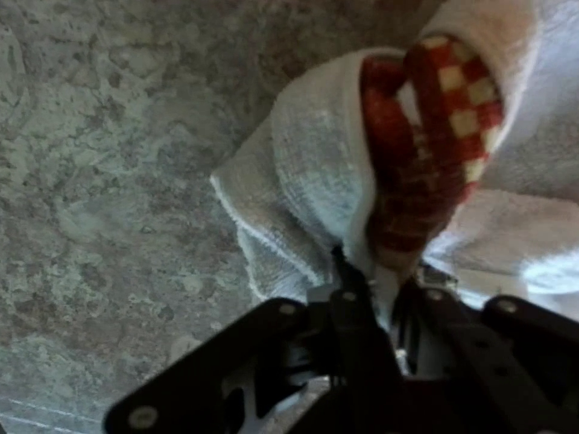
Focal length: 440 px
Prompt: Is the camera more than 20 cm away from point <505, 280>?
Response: no

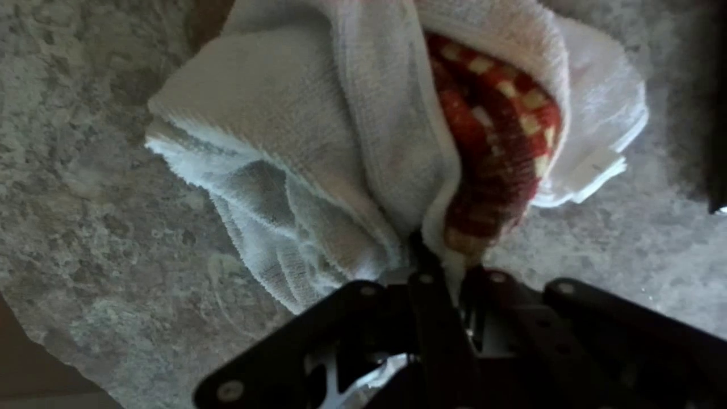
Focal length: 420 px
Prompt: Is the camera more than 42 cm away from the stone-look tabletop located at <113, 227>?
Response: no

